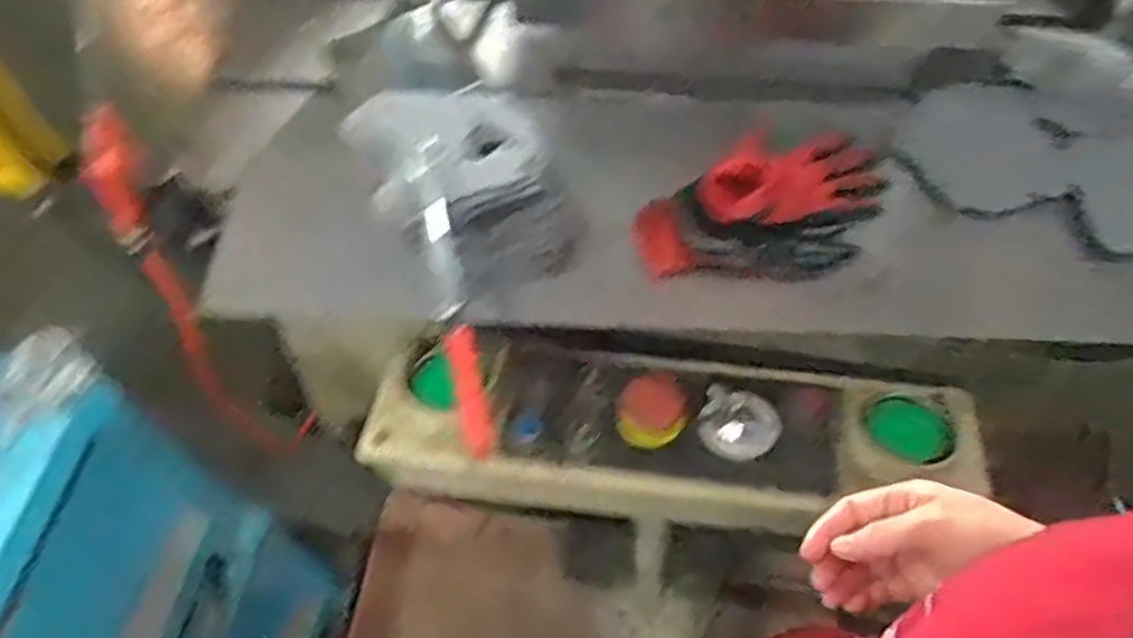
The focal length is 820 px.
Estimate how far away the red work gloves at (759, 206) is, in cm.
71.1
